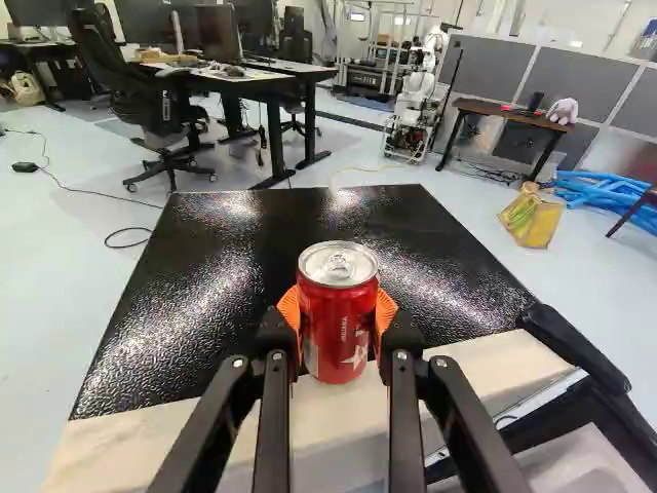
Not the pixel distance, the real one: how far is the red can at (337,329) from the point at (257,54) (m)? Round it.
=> 2.6
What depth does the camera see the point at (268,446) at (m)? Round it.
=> 0.1
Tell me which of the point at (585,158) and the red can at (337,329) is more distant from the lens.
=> point at (585,158)
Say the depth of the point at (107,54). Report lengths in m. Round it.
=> 1.2
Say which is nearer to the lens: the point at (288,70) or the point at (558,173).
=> point at (288,70)
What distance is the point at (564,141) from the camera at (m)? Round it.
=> 2.5
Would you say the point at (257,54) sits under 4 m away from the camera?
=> yes
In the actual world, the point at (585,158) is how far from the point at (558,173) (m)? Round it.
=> 0.3
